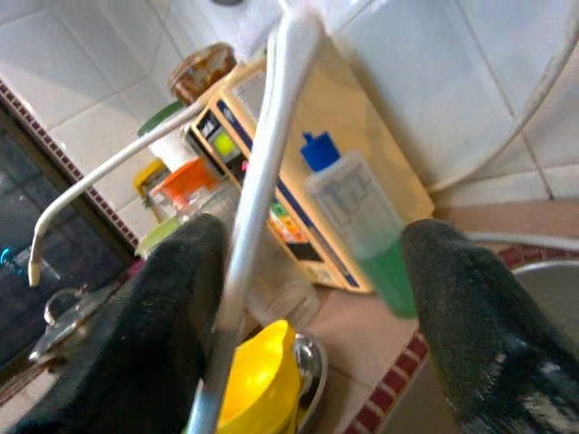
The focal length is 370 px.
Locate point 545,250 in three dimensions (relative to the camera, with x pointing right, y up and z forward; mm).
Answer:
(231, -35, 325)

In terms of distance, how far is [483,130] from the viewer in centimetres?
37.8

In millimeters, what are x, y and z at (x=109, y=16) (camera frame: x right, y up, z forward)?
(-446, 483, 899)

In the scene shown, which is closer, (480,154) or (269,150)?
(269,150)

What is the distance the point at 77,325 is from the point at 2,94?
0.57m

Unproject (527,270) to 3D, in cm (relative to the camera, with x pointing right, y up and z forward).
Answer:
(21.8, -5.4, 33.0)

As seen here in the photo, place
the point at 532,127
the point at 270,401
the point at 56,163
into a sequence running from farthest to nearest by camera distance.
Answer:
the point at 56,163 > the point at 532,127 > the point at 270,401

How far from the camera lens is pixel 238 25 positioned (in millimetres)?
588

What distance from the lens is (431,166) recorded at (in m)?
0.46

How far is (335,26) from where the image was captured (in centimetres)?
43.9

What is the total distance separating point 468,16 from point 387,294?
265 mm

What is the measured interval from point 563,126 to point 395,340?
0.24 metres

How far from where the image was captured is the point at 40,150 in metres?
0.89

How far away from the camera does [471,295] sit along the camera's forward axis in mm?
65

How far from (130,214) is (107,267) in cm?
16.5

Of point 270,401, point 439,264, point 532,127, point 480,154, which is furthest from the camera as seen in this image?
point 480,154

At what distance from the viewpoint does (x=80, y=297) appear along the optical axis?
0.78 meters

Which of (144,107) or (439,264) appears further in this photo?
(144,107)

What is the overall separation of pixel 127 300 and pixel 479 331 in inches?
2.39

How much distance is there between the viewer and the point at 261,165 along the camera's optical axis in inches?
3.47

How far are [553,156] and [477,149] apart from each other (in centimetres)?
7.2

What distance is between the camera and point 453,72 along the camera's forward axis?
365 millimetres

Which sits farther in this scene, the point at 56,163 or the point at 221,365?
the point at 56,163
